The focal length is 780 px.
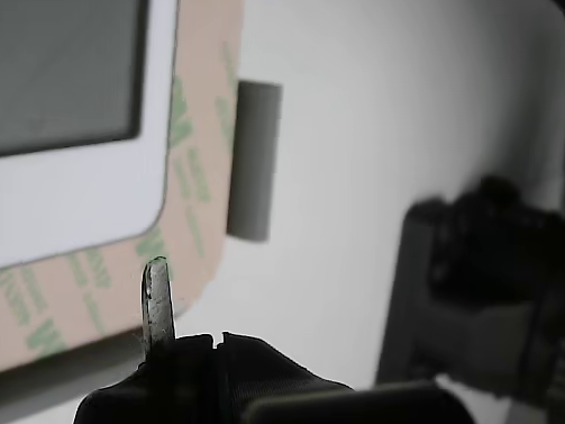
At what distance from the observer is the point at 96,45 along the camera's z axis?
21.6 cm

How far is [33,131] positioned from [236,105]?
0.09 m

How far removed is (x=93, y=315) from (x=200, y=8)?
104 millimetres

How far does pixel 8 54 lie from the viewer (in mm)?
192

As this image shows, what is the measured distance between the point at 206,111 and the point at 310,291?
20.4 centimetres

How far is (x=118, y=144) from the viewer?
23.0cm

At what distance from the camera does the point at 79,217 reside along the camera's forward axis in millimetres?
222

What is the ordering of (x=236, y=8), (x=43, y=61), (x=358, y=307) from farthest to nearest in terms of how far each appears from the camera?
(x=358, y=307) → (x=236, y=8) → (x=43, y=61)

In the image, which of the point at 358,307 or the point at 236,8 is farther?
the point at 358,307

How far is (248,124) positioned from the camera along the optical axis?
26.9 centimetres

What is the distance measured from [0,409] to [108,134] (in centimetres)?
8.8

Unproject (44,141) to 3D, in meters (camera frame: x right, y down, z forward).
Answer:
(-0.067, -0.020, 0.207)

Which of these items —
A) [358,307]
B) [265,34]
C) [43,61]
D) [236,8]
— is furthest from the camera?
[358,307]

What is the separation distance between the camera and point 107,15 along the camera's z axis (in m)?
0.22

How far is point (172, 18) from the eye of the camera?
238 millimetres

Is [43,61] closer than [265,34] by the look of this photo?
Yes

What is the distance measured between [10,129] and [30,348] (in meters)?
0.06

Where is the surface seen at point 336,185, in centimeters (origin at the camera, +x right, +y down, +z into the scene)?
(3.0, -1.5, 43.3)

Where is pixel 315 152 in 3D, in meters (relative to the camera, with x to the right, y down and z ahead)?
(0.017, -0.031, 0.407)

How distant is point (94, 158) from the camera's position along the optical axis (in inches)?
8.78

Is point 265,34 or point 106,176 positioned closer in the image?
point 106,176

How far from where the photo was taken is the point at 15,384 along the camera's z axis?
206 millimetres

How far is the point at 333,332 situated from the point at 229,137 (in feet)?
0.76
